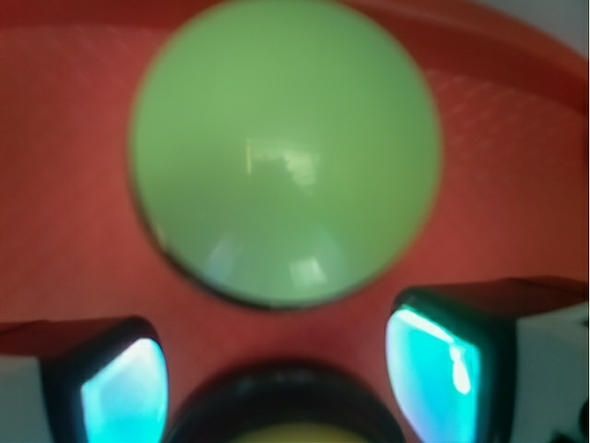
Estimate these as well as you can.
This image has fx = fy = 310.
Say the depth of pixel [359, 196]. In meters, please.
Somewhere near 0.070 meters.

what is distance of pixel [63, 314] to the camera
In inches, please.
3.8 inches or so.

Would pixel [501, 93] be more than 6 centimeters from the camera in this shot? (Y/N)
Y

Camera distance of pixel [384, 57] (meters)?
I'd estimate 0.072 meters.

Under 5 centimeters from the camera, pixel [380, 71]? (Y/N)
N

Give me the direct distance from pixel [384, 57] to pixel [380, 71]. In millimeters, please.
About 4 millimeters.

